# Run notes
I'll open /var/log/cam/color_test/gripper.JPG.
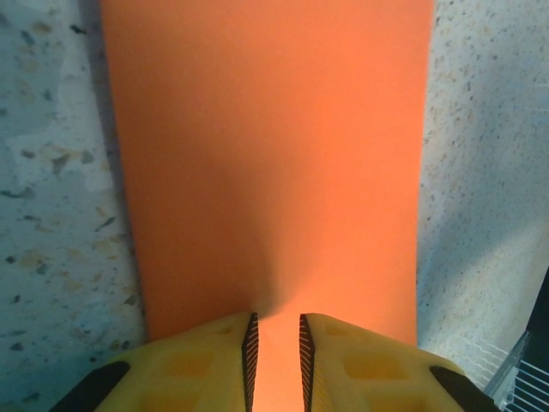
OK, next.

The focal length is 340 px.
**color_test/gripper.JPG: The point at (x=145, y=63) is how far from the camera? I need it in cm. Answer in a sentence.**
The point at (x=145, y=63) appears at a camera distance of 5.9 cm.

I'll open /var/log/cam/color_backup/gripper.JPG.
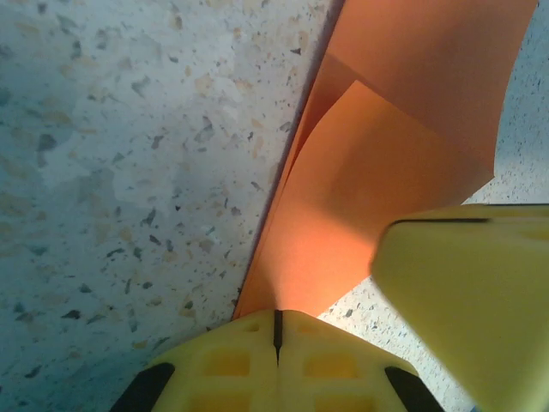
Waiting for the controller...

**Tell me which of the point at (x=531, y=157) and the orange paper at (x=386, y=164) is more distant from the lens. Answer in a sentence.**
Between the point at (x=531, y=157) and the orange paper at (x=386, y=164), the one lying at greater depth is the point at (x=531, y=157).

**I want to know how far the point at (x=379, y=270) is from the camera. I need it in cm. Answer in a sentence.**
Along the camera's viewing axis, the point at (x=379, y=270) is 7.6 cm out.

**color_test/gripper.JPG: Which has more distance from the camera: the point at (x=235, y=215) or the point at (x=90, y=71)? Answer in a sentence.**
Comparing the point at (x=235, y=215) and the point at (x=90, y=71), the more distant object is the point at (x=235, y=215).

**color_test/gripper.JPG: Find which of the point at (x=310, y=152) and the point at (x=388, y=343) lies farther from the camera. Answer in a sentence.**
Of the point at (x=310, y=152) and the point at (x=388, y=343), the one with the larger depth is the point at (x=310, y=152).

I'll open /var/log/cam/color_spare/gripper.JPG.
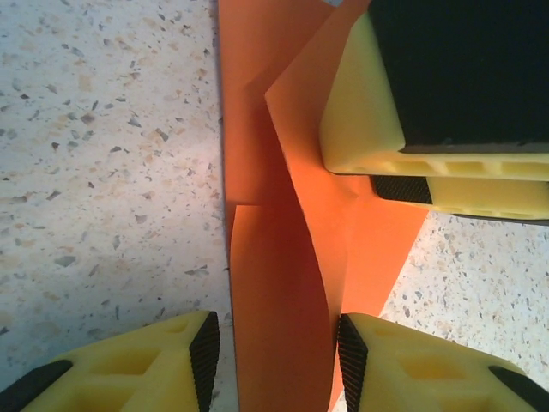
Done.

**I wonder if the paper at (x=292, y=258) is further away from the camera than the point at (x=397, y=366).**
Yes

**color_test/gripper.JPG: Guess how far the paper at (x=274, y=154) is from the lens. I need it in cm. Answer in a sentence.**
The distance between the lens and the paper at (x=274, y=154) is 8.5 cm.

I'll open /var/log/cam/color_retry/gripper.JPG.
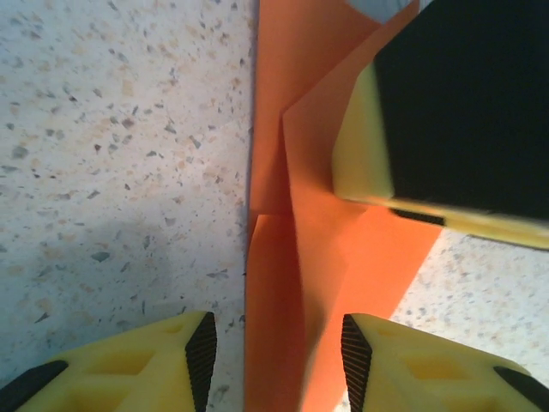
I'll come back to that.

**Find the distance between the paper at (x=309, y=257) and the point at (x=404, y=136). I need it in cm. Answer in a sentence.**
The point at (x=404, y=136) lies at a distance from the paper at (x=309, y=257) of about 5.9 cm.

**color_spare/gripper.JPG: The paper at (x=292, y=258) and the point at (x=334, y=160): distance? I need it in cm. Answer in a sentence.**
The point at (x=334, y=160) lies at a distance from the paper at (x=292, y=258) of about 3.6 cm.

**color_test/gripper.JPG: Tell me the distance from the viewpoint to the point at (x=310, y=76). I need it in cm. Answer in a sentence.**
Measured from the camera, the point at (x=310, y=76) is 8.6 cm away.

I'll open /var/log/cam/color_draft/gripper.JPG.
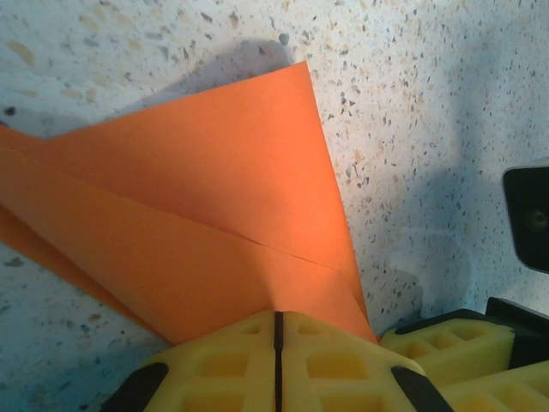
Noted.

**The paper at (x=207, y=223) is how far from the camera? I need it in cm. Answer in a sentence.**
From the lens, the paper at (x=207, y=223) is about 7.8 cm away.

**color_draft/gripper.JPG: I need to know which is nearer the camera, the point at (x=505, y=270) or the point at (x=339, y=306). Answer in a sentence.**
Of the point at (x=505, y=270) and the point at (x=339, y=306), nearest the camera position is the point at (x=339, y=306).

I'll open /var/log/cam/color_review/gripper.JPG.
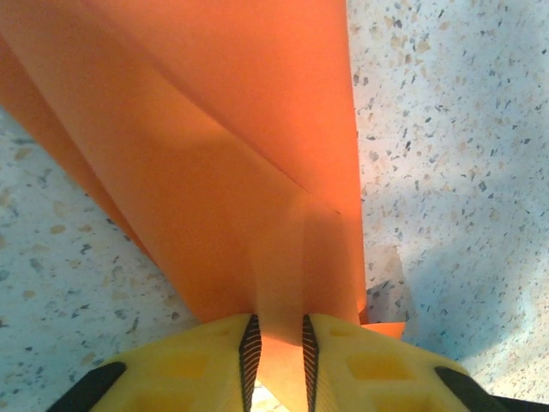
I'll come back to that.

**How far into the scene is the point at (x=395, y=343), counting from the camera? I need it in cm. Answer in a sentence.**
The camera's distance to the point at (x=395, y=343) comes out to 7.0 cm.

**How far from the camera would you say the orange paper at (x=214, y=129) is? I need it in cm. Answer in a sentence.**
From where the picture was taken, the orange paper at (x=214, y=129) is about 7.3 cm away.

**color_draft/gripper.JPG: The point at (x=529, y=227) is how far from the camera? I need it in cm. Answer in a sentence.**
The estimated depth of the point at (x=529, y=227) from the camera is 13.0 cm.

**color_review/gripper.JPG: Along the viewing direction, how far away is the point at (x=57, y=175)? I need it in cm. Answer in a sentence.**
The point at (x=57, y=175) lies at roughly 6.4 cm from the camera.

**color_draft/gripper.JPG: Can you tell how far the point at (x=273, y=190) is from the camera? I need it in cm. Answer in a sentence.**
The photo places the point at (x=273, y=190) at a depth of 8.6 cm.

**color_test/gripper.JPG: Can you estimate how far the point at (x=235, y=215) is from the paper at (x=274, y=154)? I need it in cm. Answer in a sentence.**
Measured in 3D, the distance from the paper at (x=274, y=154) to the point at (x=235, y=215) is 1.8 cm.

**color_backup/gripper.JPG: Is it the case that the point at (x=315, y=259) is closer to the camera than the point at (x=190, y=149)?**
No

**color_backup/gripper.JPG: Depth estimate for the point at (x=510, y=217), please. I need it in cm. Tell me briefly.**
The depth of the point at (x=510, y=217) is 7.5 cm.

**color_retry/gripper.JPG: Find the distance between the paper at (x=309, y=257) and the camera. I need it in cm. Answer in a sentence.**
The photo places the paper at (x=309, y=257) at a depth of 11.9 cm.

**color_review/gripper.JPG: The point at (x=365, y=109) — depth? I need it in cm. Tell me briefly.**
The point at (x=365, y=109) is at a depth of 9.2 cm.

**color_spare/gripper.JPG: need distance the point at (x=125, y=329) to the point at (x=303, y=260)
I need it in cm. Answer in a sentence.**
Going straight from the point at (x=125, y=329) to the point at (x=303, y=260) covers 5.7 cm.

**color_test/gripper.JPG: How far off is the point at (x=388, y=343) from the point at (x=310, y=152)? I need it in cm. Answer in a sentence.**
The point at (x=310, y=152) and the point at (x=388, y=343) are 5.2 cm apart.

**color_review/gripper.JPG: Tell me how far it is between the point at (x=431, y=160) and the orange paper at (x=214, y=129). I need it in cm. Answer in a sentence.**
The point at (x=431, y=160) and the orange paper at (x=214, y=129) are 7.4 cm apart.

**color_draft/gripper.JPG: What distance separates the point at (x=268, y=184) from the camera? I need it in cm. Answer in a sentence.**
The point at (x=268, y=184) has a depth from the camera of 8.5 cm.

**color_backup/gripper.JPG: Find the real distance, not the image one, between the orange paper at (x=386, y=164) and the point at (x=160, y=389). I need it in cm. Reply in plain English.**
Straight-line distance, the orange paper at (x=386, y=164) to the point at (x=160, y=389): 8.3 cm.

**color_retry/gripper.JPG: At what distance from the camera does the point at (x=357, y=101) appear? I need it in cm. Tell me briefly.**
The point at (x=357, y=101) sits 8.7 cm from the camera.

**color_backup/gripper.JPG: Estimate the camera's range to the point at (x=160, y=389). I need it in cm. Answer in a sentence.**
The point at (x=160, y=389) lies at roughly 5.6 cm from the camera.

